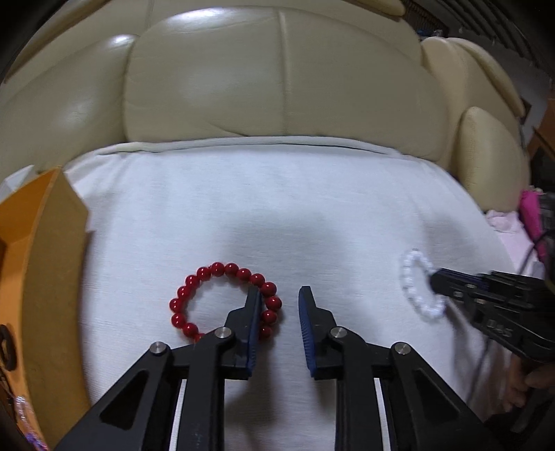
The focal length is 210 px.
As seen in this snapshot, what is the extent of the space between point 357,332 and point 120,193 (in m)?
0.250

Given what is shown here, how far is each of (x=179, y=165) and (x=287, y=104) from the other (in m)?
0.157

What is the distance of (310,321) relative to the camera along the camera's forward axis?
0.088 metres

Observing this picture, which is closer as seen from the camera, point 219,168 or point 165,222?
point 165,222

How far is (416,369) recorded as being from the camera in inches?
2.05

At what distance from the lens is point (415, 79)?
0.274m

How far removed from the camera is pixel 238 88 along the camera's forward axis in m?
0.222

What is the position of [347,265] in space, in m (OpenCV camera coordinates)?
(0.053, 0.021, 0.155)

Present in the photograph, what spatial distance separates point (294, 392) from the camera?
9.9cm

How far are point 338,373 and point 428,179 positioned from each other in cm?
35.6

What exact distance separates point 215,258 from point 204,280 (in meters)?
0.020

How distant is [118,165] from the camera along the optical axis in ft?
0.683

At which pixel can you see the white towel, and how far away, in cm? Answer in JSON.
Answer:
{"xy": [278, 209], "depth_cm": 18.3}

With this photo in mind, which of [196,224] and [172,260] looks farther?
[196,224]

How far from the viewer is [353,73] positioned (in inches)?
9.35

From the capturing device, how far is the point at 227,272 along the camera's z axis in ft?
0.442

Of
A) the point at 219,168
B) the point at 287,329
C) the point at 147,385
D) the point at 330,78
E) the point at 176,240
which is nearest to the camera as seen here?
the point at 147,385

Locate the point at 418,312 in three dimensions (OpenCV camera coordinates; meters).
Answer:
(0.115, 0.060, 0.138)

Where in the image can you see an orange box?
[42,260]

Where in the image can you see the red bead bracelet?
[225,301]
